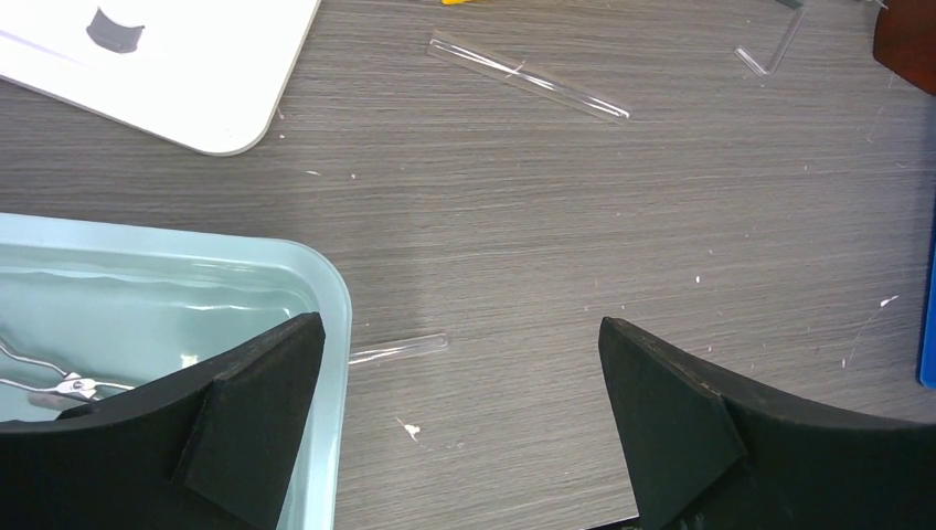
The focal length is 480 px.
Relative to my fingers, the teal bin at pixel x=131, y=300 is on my left.
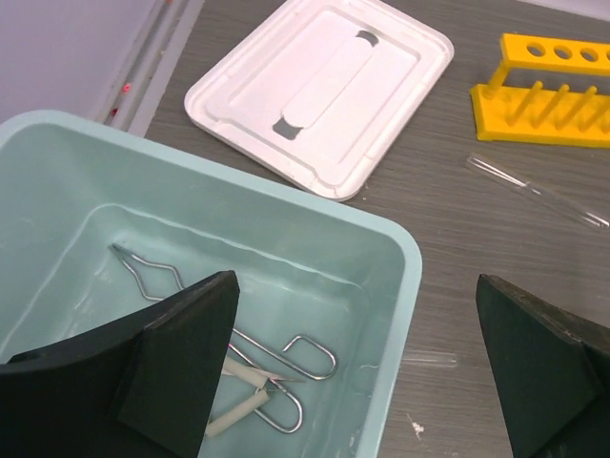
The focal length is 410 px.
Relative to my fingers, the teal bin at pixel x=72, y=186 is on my left.
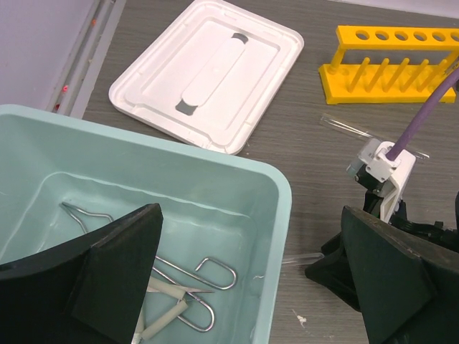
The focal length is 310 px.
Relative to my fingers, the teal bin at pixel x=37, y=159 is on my left.
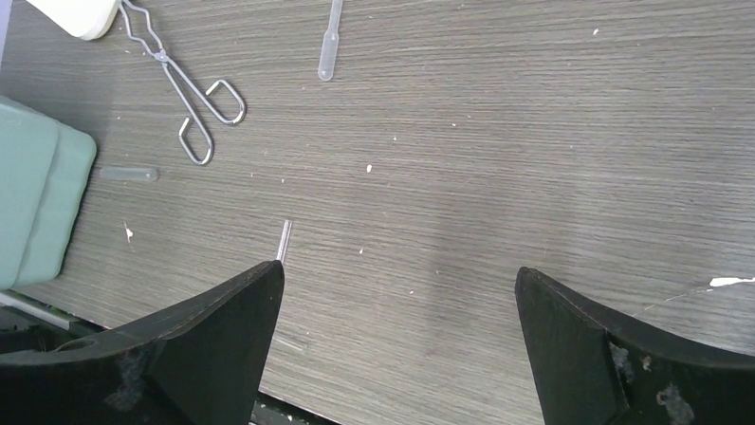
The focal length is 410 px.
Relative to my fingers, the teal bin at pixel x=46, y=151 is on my left.
